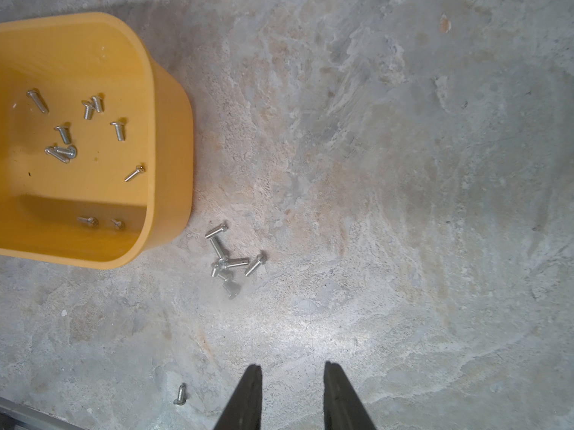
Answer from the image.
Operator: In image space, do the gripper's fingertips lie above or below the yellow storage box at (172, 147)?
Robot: below
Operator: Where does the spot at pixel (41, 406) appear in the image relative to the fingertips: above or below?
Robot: below
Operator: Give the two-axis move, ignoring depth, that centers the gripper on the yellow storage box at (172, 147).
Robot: 9.5 cm left; 5.4 cm up
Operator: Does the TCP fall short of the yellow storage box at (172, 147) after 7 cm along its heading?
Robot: yes
